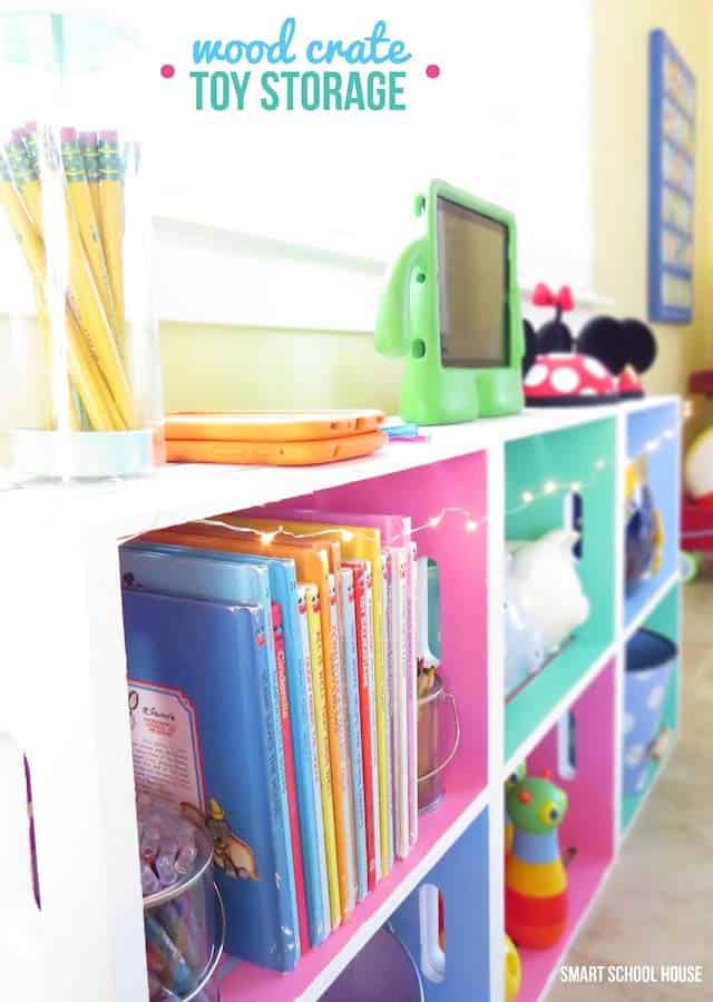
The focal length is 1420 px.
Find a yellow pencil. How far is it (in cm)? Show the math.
Pixel: (89, 290)
Edges: (62, 129), (125, 425)
Apparent span = √((125 − 62)² + (425 − 129)²) = 303 px
Physical span ≈ 19.4 cm
Distance = focal length × physical span / apparent span = 1420 × 19.4 / 303 = 90.9 cm
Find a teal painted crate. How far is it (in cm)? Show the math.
Pixel: (592, 566)
Edges: (508, 756), (572, 429)
Apparent span = √((572 − 508)² + (756 − 429)²) = 333 px
Physical span ≈ 35.4 cm
Distance = focal length × physical span / apparent span = 1420 × 35.4 / 333 = 151.0 cm
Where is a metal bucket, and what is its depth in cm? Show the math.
Pixel: (644, 704)
Edges: (631, 795), (653, 632)
Apparent span = √((653 − 631)² + (795 − 632)²) = 164 px
Physical span ≈ 19.2 cm
Distance = focal length × physical span / apparent span = 1420 × 19.2 / 164 = 166.2 cm
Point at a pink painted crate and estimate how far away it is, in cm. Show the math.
Pixel: (452, 582)
Edges: (419, 469), (482, 786)
Apparent span = √((482 − 419)² + (786 − 469)²) = 323 px
Physical span ≈ 26.0 cm
Distance = focal length × physical span / apparent span = 1420 × 26.0 / 323 = 114.3 cm
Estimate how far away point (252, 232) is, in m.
1.184
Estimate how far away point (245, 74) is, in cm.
122.3
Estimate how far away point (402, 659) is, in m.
1.025
